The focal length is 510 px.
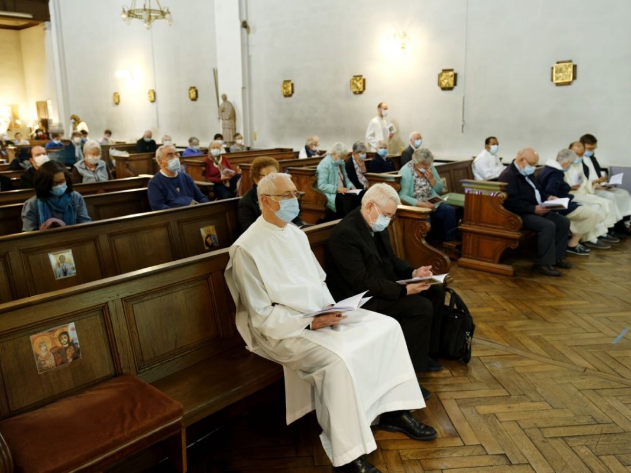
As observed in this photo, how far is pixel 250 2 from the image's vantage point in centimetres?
1163

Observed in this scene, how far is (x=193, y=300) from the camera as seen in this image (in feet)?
8.45

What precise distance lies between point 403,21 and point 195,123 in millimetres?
6581

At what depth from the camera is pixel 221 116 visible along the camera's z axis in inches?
470

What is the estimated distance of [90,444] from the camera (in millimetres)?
1725

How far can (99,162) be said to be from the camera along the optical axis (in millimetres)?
6170

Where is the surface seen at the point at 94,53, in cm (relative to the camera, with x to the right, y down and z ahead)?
(-722, -598, 1643)

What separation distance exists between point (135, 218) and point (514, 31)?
7.18 m

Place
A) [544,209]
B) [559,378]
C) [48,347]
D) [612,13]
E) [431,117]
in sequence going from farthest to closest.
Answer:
[431,117] → [612,13] → [544,209] → [559,378] → [48,347]

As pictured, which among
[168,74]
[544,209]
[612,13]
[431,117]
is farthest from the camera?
[168,74]

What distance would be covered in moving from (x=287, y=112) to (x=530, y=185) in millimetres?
7374

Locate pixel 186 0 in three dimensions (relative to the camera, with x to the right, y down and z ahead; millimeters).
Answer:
(-3345, -6110, 13116)

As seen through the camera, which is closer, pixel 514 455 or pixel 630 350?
pixel 514 455

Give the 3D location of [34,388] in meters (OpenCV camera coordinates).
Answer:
(-1.10, 0.60, 1.97)

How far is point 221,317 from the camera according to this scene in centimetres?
270

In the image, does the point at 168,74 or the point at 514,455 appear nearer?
the point at 514,455

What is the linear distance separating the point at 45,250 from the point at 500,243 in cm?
421

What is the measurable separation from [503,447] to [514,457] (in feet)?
0.27

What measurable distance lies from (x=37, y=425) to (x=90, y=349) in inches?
16.0

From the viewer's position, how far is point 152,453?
2351 millimetres

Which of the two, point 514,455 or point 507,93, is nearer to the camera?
point 514,455

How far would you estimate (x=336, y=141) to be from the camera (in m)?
11.0

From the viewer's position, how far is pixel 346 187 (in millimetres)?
6334
